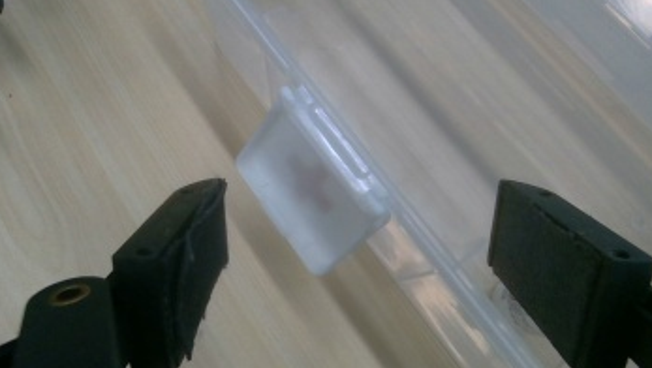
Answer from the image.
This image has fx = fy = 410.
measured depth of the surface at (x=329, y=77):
10.7 inches
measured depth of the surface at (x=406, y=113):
10.5 inches
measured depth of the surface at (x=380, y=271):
9.4 inches
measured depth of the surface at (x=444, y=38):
11.2 inches
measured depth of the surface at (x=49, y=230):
9.2 inches
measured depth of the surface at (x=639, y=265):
2.7 inches
